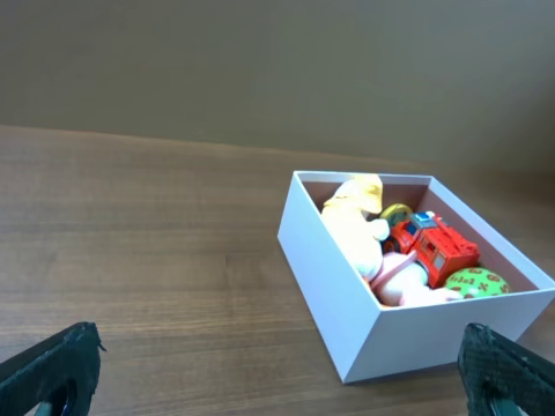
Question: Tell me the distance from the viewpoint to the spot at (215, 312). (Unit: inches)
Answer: 13.4 inches

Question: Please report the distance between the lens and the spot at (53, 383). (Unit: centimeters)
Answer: 7.7 centimeters

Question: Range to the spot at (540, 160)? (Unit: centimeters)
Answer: 82.6 centimeters

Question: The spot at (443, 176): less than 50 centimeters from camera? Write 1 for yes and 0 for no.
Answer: 0

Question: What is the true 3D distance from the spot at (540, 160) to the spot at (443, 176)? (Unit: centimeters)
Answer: 30.0 centimeters

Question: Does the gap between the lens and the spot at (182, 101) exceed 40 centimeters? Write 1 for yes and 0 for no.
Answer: 1

